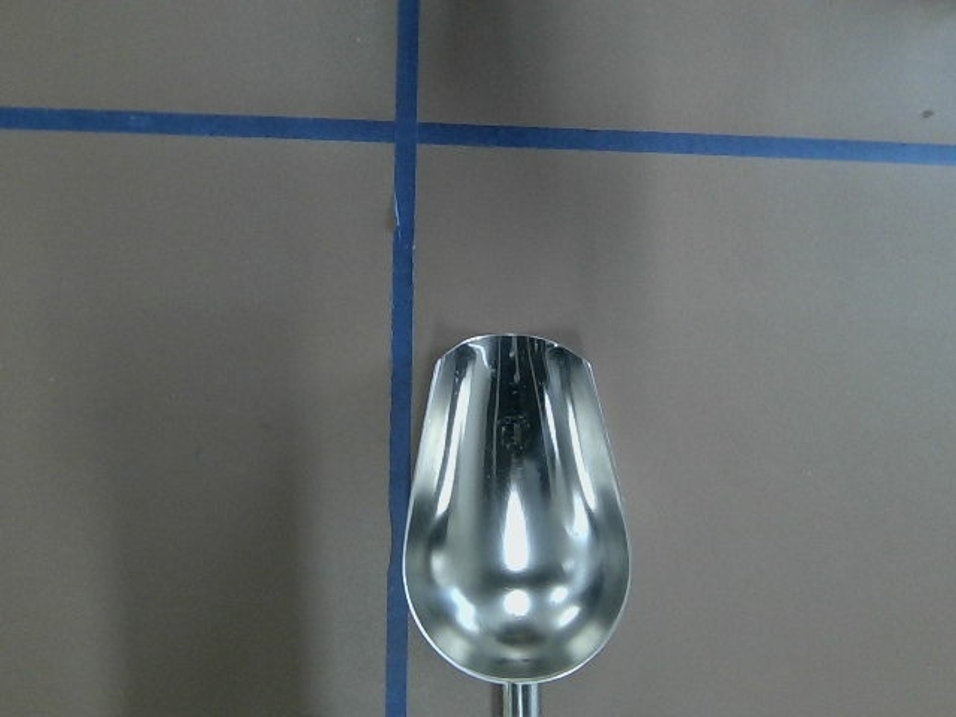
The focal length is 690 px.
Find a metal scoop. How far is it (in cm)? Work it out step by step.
Pixel: (517, 507)
Edge pixels: (407, 525), (625, 525)
Span in the image = 625 - 407 = 218 px
Physical span ≈ 10.1 cm
Distance from the camera = focal length × physical span / span in the image = 690 × 10.1 / 218 = 32.0 cm
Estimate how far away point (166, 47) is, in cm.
31.6
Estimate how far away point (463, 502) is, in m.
0.312
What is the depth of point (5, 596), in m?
0.316
